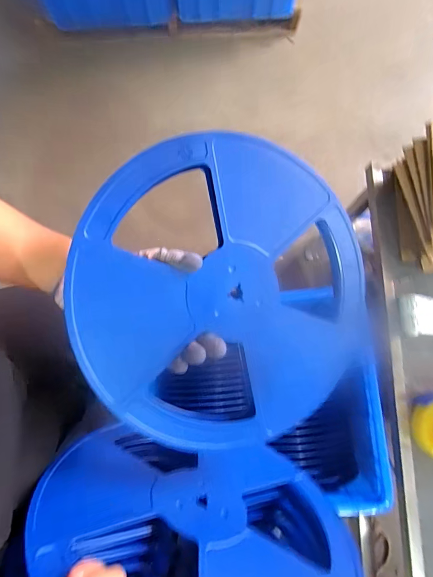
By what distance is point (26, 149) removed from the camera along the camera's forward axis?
1.552m

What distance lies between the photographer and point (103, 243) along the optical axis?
305mm

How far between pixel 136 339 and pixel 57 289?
0.100m

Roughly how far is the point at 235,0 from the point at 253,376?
5.026 ft

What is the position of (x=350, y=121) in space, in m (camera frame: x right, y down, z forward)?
(0.668, -0.833, 1.669)

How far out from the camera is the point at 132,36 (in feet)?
4.574

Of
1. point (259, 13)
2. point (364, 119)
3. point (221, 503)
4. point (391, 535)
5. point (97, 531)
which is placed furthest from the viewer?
point (364, 119)

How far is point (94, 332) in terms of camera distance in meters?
0.318

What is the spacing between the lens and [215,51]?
4.973ft

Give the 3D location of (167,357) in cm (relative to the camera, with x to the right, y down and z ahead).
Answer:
(-4.8, 6.7, 33.0)

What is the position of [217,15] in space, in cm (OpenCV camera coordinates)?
(0.3, -113.2, 139.1)

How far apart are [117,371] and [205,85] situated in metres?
1.716

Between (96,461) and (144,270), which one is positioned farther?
(96,461)

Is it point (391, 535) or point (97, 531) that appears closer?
point (97, 531)

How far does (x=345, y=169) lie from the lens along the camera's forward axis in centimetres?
180.5

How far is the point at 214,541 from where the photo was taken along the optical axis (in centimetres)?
30.7

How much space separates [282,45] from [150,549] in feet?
5.909

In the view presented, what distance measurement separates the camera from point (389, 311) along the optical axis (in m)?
0.883

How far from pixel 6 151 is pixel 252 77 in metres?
1.201

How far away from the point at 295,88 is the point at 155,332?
5.574 ft

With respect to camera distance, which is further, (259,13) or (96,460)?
(259,13)

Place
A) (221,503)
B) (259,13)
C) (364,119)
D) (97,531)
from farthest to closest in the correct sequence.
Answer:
(364,119) > (259,13) > (221,503) > (97,531)

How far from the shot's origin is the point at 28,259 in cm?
33.2
